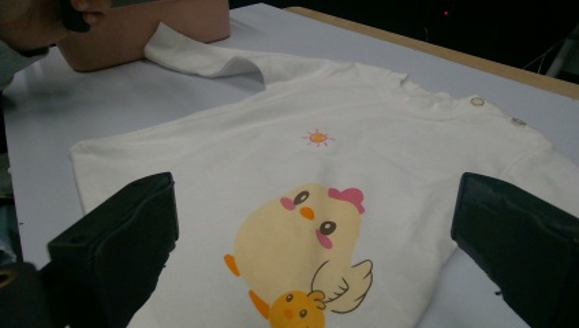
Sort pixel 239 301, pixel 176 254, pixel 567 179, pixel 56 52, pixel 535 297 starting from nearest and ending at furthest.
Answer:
pixel 535 297, pixel 239 301, pixel 176 254, pixel 567 179, pixel 56 52

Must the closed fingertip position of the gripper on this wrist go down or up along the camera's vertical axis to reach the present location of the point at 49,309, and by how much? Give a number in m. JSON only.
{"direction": "down", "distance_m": 0.019}

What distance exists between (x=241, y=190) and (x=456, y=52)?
455 millimetres

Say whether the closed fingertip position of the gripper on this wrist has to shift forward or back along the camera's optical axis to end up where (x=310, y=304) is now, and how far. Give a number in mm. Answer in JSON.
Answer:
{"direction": "forward", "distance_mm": 48}

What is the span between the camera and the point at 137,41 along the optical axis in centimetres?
41.7

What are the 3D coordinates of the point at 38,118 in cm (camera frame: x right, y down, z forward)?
(-27.0, -5.1, 31.8)

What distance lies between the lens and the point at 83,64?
0.398 metres

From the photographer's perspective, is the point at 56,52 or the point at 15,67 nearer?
the point at 15,67

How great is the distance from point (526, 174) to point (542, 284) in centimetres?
21.5

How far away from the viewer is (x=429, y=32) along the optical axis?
1.812 meters

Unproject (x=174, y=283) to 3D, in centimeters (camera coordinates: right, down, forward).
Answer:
(-6.6, 6.8, 17.0)

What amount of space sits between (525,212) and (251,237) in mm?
153

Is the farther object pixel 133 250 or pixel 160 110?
pixel 160 110

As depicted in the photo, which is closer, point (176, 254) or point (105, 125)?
point (176, 254)

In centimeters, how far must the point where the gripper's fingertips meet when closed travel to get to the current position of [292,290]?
8.2

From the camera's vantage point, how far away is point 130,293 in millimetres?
68

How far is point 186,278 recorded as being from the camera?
17.3 cm

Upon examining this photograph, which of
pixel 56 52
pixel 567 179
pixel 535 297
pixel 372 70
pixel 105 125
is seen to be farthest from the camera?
pixel 56 52

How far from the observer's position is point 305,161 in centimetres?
24.7

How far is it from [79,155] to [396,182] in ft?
0.900

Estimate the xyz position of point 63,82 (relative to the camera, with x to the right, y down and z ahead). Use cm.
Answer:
(-29.2, -10.7, 38.2)

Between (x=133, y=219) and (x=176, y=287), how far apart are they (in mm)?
117

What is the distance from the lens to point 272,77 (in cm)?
34.8

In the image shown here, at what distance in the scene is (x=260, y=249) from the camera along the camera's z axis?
0.610 feet

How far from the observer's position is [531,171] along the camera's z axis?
23.1 centimetres

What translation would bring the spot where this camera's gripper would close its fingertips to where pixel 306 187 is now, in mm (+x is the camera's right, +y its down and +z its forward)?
(5, 9, 112)

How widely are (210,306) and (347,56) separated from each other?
37.7cm
